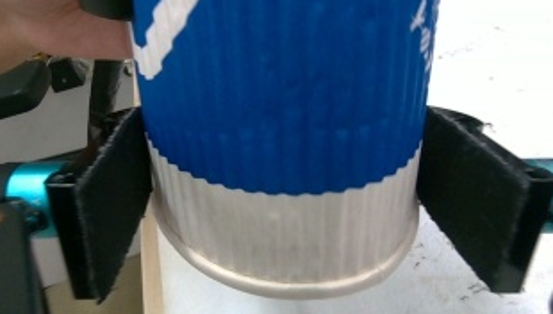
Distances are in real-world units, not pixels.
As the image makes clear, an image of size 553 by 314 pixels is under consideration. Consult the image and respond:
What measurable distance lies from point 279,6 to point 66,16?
170mm

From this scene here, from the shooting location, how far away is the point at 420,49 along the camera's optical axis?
7.6cm

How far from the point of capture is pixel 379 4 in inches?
2.55

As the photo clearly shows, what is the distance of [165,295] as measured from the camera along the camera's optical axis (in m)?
0.228

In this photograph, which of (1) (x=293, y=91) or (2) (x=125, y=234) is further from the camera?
(2) (x=125, y=234)

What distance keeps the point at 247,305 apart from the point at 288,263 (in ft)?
0.475

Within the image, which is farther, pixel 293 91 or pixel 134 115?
pixel 134 115

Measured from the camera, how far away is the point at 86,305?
34.6cm

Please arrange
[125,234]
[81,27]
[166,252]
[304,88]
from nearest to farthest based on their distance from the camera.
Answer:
[304,88]
[125,234]
[81,27]
[166,252]

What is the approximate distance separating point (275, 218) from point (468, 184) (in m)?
0.045

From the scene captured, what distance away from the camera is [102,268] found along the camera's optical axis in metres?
0.079

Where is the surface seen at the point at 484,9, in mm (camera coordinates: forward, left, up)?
(465, -242, 172)

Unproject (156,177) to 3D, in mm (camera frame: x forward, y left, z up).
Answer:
(96, 31, -5)

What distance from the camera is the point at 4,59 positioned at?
0.705 feet

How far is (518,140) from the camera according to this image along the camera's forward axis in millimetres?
288

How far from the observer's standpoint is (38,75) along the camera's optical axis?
36.5 centimetres

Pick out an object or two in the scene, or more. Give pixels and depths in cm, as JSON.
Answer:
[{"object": "cup", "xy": [279, 100], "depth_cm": 7.0}]

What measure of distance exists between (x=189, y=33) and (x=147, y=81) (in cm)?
1.8
